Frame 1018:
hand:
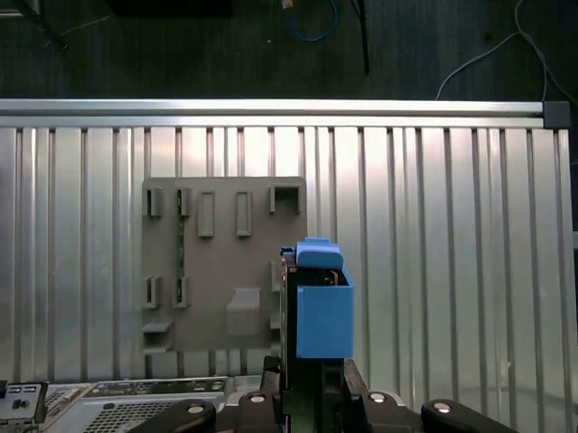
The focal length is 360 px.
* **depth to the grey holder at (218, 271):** 44.6 cm
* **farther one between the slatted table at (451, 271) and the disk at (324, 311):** the slatted table
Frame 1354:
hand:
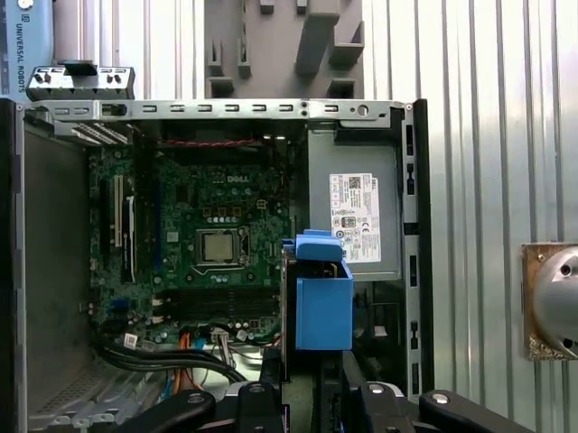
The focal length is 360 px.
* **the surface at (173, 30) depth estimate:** 45.9 cm
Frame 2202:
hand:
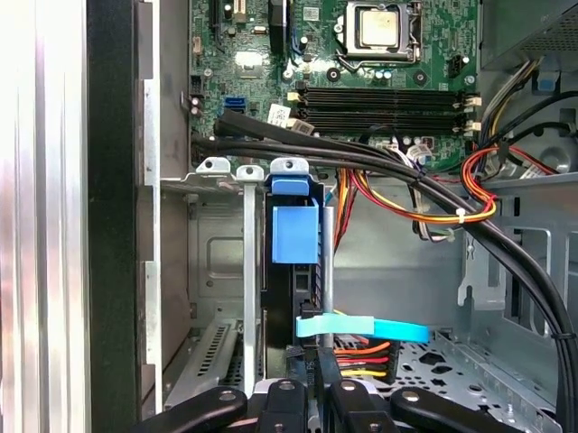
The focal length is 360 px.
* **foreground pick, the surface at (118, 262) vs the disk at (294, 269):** the surface at (118, 262)
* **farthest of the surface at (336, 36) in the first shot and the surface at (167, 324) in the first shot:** the surface at (336, 36) in the first shot
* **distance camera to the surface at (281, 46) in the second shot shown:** 46.1 cm
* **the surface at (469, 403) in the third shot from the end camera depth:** 47.0 cm
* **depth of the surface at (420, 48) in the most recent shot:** 30.2 cm
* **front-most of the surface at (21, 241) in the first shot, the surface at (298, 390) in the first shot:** the surface at (298, 390) in the first shot
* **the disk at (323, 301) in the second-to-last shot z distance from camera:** 12.3 cm
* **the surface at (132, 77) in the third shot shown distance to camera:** 14.2 cm
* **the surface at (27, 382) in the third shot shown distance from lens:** 31.4 cm
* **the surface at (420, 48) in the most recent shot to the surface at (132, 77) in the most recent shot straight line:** 25.3 cm
